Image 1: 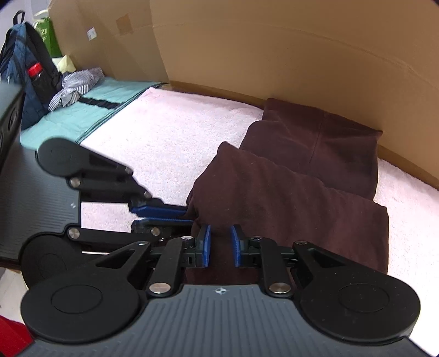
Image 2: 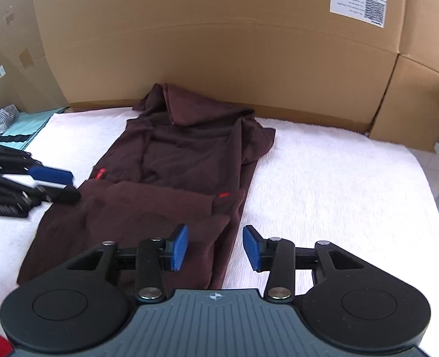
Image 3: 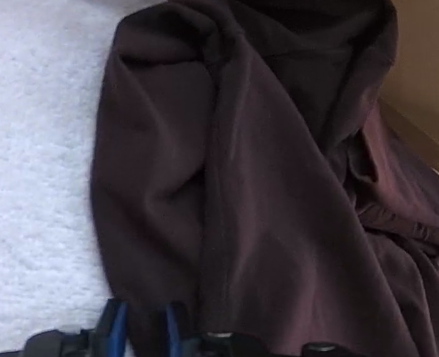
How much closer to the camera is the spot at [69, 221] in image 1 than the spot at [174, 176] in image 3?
6.8 centimetres
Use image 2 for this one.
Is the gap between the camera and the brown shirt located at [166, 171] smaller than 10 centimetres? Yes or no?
no
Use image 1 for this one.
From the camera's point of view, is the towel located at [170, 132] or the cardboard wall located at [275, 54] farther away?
the towel
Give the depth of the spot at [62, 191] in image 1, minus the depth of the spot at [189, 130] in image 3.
-7.4 centimetres
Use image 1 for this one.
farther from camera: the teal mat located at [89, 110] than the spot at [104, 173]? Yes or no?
yes
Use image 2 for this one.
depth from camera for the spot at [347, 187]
24.2 centimetres
